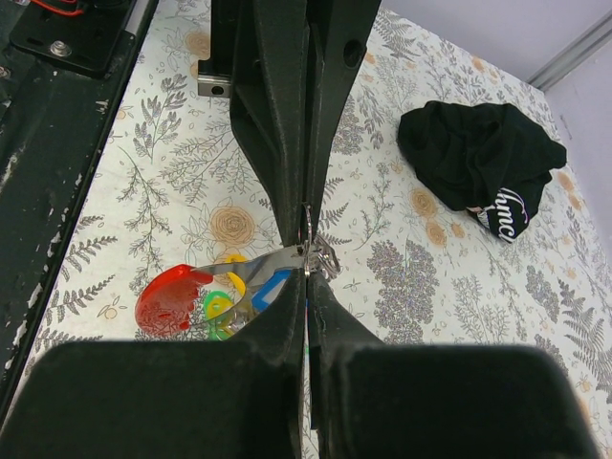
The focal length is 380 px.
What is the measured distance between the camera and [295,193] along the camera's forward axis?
154 mm

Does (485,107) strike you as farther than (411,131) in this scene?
Yes

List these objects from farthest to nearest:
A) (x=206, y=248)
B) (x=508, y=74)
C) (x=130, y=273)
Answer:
(x=508, y=74)
(x=206, y=248)
(x=130, y=273)

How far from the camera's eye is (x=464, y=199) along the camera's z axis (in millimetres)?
439

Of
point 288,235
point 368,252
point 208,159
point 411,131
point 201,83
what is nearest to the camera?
point 288,235

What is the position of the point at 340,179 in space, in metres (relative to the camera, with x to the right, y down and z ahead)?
(0.034, -0.059, 0.403)

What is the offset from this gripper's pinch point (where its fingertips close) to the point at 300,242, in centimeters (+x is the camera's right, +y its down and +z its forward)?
(-0.3, -1.5, 1.1)

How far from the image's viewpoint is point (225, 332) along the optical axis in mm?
276

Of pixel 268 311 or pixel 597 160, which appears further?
pixel 597 160

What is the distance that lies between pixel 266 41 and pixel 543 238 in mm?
529

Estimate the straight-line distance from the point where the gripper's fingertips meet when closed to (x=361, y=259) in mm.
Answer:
226

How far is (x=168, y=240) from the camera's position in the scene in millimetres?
294

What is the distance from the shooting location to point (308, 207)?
15.7 centimetres

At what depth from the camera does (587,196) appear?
64.1 centimetres

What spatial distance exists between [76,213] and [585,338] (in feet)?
1.902

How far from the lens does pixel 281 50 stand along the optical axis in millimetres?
136

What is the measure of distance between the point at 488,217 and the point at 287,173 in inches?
14.85

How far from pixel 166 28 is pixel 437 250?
1.232ft

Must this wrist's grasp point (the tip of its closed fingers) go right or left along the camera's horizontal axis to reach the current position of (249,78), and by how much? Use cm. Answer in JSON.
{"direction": "left", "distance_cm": 2.7}

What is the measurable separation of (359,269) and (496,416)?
0.335 m

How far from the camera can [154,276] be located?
0.278 m

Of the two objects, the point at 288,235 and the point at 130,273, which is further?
the point at 130,273

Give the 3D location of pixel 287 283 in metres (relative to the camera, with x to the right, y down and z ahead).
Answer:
(-0.007, 0.017, 0.128)

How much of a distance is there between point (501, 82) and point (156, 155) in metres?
0.643

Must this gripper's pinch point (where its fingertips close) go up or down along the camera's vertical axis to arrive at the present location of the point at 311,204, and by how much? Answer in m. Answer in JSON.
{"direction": "up", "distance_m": 0.031}

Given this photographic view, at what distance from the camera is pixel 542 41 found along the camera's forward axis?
715mm

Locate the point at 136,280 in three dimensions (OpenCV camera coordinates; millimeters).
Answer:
(-126, 34, 271)
